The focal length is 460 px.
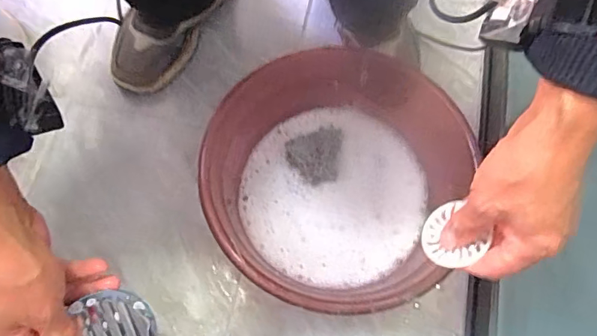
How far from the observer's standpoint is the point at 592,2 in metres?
0.268

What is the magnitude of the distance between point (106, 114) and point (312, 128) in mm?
301

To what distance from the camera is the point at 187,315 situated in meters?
0.566

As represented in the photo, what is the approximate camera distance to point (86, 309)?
400 mm

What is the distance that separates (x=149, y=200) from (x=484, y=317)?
444mm

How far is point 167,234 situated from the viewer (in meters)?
0.599

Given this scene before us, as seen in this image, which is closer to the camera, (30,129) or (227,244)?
(30,129)

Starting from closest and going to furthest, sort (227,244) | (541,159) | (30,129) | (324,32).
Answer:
(541,159) < (30,129) < (227,244) < (324,32)

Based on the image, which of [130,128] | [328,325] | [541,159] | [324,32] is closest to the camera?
[541,159]

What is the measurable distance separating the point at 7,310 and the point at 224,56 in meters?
0.452

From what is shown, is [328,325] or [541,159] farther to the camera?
[328,325]

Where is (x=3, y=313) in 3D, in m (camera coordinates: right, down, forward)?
(-0.215, 0.106, 0.336)

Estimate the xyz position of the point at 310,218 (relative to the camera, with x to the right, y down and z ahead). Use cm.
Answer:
(1.5, 6.5, 59.7)

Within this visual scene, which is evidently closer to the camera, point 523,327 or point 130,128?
point 523,327

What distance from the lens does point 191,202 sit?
2.005 feet

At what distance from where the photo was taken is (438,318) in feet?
1.884

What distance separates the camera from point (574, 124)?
28.5 cm

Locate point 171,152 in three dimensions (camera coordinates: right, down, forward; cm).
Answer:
(-17.5, -2.2, 63.4)

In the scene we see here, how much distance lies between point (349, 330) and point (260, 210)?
18.5cm

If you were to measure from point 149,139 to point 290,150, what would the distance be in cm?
20.2

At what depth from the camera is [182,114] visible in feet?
2.132

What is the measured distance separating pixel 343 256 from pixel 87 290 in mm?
297

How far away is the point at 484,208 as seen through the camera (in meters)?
0.330
